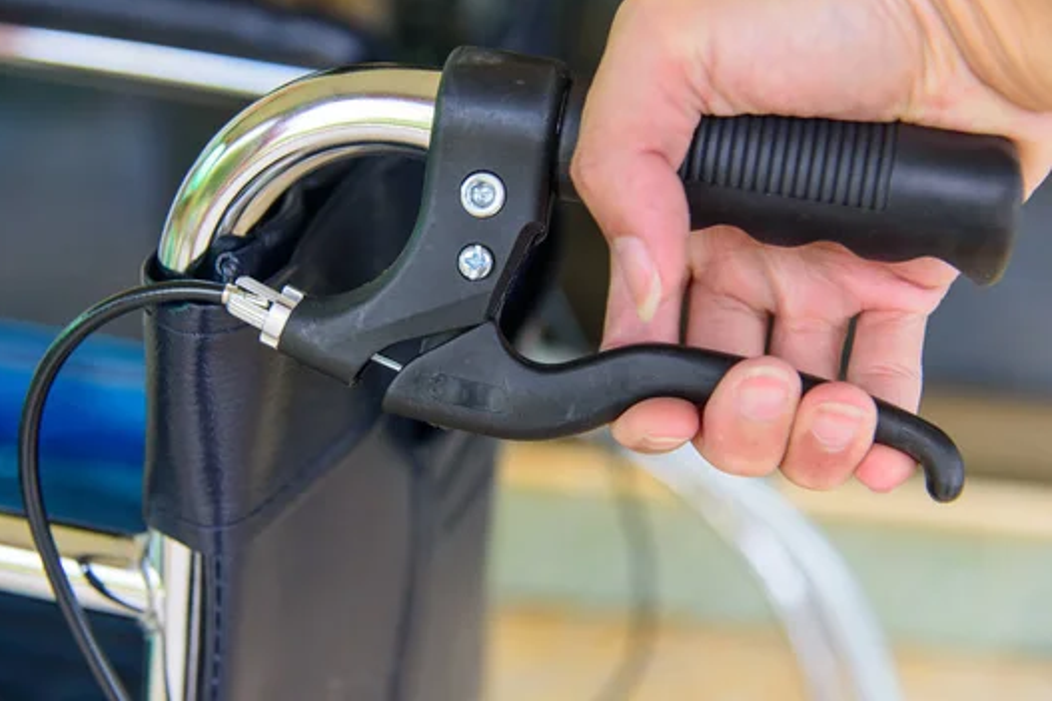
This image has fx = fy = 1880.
1. To pick up the black rubber handlebar grip, how wide is it across?
A) 31 millimetres
B) 10 millimetres
C) 18 millimetres
D) 54 millimetres
A)
2. What's your best estimate of how long the black rubber handlebar grip is?
A) 119 millimetres
B) 180 millimetres
A)
3. How far from the black brake lever clamp at (x=454, y=216) is the plastic lever body at (x=603, y=396)?
A) 61 millimetres
B) 95 millimetres
A)
4. Please estimate the real-world length of the plastic lever body, taking its longest visible dimension.
A) 66 millimetres
B) 144 millimetres
B)
5. So how far away from us is the black rubber handlebar grip in this picture?
A) 884 millimetres
B) 480 millimetres
B)
6. How far is the black brake lever clamp from where the picture was taken?
A) 477 millimetres
B) 266 millimetres
A)
7. What's the real length of the black brake lever clamp, longest dimension?
A) 37 millimetres
B) 60 millimetres
C) 97 millimetres
D) 155 millimetres
C)
